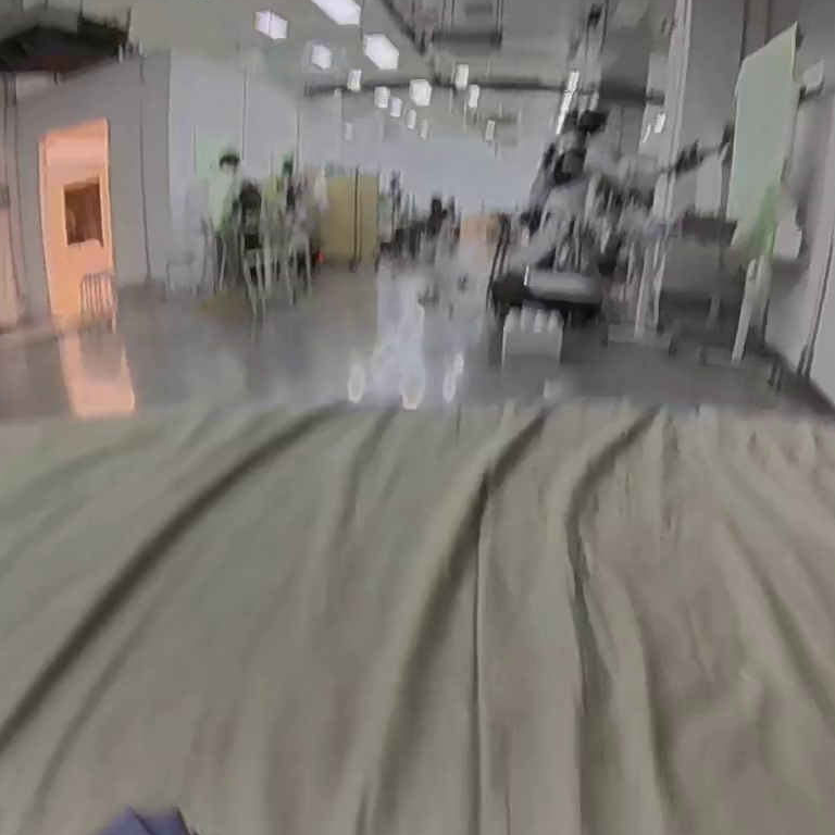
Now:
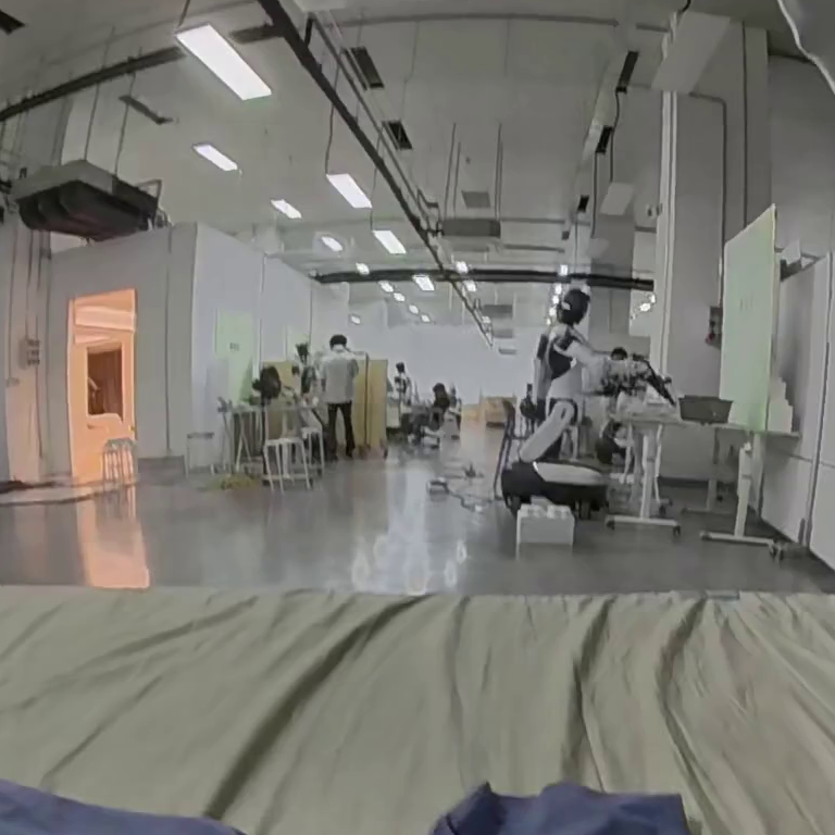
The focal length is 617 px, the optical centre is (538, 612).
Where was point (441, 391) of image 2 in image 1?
[438, 204]
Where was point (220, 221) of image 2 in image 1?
[196, 46]
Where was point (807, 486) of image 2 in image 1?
[812, 313]
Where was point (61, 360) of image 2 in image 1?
[33, 201]
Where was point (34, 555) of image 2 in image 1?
[15, 394]
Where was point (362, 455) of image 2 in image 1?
[352, 268]
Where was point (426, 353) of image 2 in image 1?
[424, 165]
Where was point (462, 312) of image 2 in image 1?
[463, 122]
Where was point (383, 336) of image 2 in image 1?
[377, 148]
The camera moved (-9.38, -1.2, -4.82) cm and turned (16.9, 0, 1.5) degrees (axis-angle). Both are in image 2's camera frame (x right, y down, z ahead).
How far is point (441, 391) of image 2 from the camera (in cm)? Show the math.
Match in image 1: (438, 204)
Lens distortion: too large to triangulate
Depth by eye ~ 643.6 cm
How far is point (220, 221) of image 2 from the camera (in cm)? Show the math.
Match in image 1: (196, 46)
Lens distortion: too large to triangulate
Depth by eye ~ 590.8 cm
